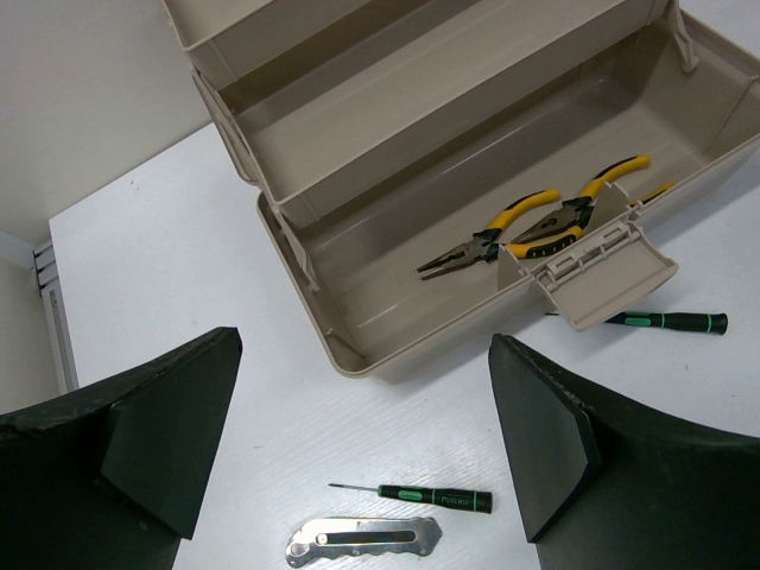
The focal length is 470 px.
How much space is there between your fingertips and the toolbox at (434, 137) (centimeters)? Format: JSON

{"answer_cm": 28.1}

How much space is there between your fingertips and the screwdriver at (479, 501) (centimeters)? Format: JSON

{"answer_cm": 29.4}

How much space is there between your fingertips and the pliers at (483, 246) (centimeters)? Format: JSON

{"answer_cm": 35.1}

